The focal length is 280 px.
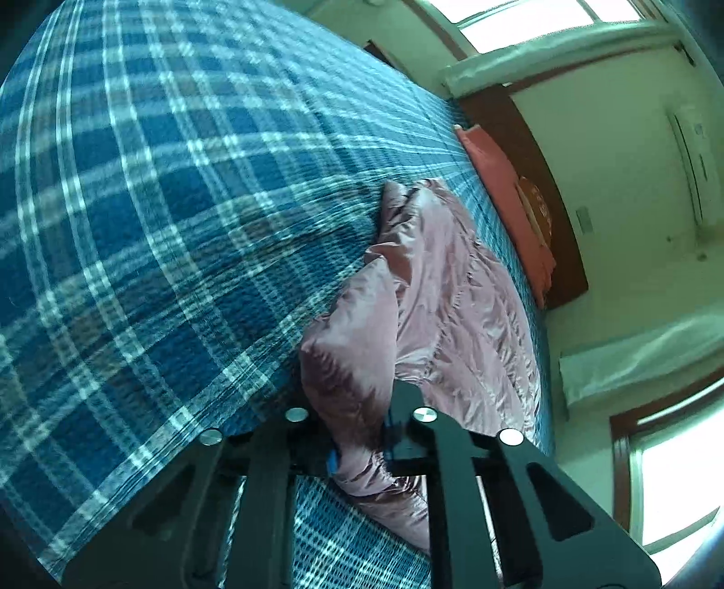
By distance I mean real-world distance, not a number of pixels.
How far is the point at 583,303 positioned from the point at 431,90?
61.87 inches

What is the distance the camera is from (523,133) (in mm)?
1177

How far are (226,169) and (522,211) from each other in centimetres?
139.3

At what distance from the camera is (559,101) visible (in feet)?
3.29

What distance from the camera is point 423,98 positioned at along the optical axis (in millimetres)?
726

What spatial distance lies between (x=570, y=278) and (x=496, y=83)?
129.6cm

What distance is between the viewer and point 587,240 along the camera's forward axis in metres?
1.34

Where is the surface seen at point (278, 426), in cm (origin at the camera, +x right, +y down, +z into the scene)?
(-2.4, 3.8, 7.3)

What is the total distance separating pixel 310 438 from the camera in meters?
0.08

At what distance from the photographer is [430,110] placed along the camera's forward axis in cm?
72.7

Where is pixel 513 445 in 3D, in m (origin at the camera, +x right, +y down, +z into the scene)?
(0.043, 0.042, 0.061)

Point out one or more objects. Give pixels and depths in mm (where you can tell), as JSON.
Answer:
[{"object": "salmon pillow", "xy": [498, 181], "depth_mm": 1100}, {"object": "blue plaid bed", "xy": [150, 217]}]

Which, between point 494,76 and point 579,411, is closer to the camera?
point 579,411

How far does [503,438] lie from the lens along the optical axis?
0.212 ft

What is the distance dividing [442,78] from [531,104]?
1.816 ft

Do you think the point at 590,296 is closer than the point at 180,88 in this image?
No

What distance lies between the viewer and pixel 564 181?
4.101 feet

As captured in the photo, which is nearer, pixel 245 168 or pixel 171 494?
pixel 171 494
